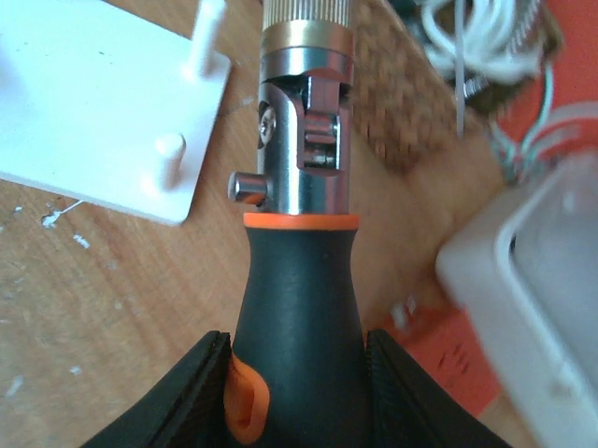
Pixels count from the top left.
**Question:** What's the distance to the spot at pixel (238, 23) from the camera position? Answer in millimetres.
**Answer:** 274

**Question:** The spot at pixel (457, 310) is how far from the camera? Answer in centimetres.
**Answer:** 23.0

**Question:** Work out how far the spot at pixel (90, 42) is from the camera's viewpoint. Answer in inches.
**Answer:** 8.3

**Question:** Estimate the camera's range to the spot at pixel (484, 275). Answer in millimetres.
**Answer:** 254

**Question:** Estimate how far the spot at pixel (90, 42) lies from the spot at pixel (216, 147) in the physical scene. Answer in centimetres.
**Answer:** 9.4

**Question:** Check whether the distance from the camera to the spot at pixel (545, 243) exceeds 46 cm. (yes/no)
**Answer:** no

